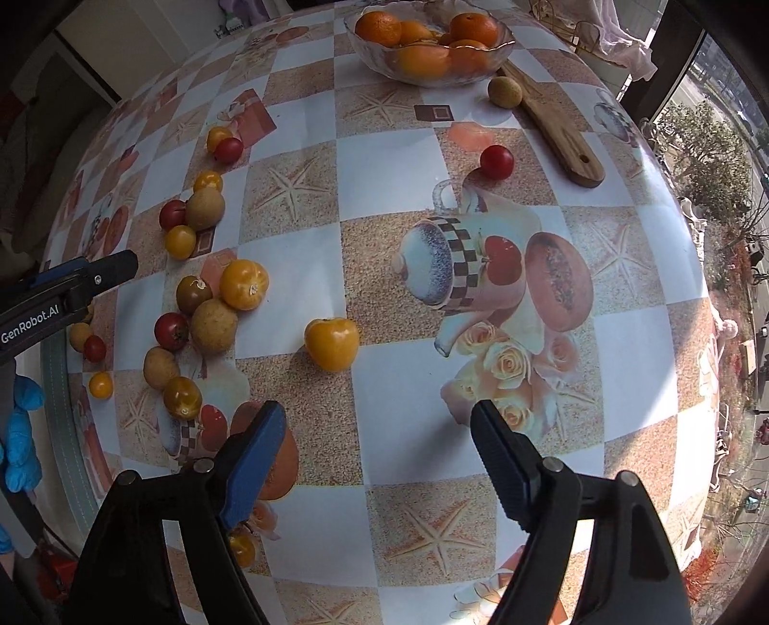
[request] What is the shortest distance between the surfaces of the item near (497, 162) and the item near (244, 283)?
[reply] 12.6 cm
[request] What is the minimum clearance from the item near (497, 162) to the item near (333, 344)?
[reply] 10.7 cm
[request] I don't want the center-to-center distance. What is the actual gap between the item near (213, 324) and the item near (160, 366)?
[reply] 2.6 cm
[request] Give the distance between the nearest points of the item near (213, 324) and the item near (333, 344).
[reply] 4.1 cm
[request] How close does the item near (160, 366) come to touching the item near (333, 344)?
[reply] 8.4 cm
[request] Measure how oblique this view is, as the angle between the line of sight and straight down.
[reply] 14°
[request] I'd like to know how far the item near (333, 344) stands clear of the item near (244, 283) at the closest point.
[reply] 3.4 cm
